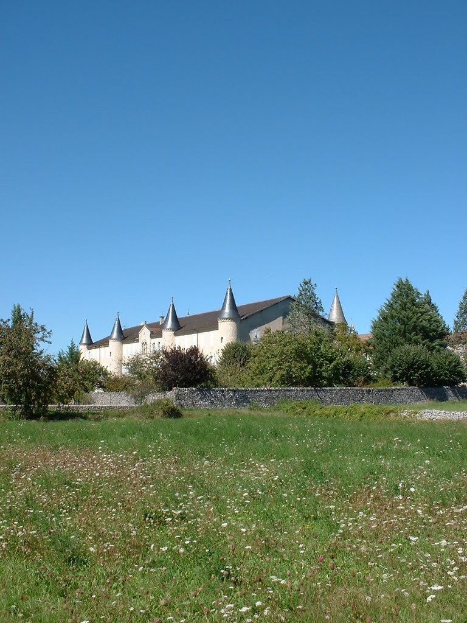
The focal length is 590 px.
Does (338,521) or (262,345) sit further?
(262,345)

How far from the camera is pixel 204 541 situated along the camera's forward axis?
7352 millimetres

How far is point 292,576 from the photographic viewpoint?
614cm

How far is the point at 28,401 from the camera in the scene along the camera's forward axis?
2936 cm

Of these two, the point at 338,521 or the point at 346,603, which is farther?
the point at 338,521

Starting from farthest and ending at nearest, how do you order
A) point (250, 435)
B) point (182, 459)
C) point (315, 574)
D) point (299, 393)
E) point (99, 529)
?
1. point (299, 393)
2. point (250, 435)
3. point (182, 459)
4. point (99, 529)
5. point (315, 574)

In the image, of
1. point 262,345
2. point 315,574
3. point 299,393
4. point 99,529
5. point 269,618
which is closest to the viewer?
point 269,618

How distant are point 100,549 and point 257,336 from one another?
6264 cm

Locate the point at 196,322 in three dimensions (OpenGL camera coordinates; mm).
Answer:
(-4945, -1488, -78250)

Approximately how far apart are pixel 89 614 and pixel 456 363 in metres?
48.3

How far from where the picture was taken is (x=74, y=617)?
5348 mm

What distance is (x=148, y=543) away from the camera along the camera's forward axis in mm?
7402

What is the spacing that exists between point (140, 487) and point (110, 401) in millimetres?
38056

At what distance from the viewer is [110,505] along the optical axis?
9039 millimetres

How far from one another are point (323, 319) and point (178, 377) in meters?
31.0

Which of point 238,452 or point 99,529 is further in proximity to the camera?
point 238,452

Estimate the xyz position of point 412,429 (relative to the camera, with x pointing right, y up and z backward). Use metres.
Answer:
(5.86, -3.85, -19.36)

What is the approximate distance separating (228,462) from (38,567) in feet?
20.3

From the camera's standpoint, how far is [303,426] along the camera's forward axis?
20.6 meters

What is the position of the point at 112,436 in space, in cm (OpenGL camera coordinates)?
(-370, -383, -1816)

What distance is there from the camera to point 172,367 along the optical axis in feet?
137

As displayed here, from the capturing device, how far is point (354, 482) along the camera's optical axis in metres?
10.2

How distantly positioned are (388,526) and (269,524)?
1.58m
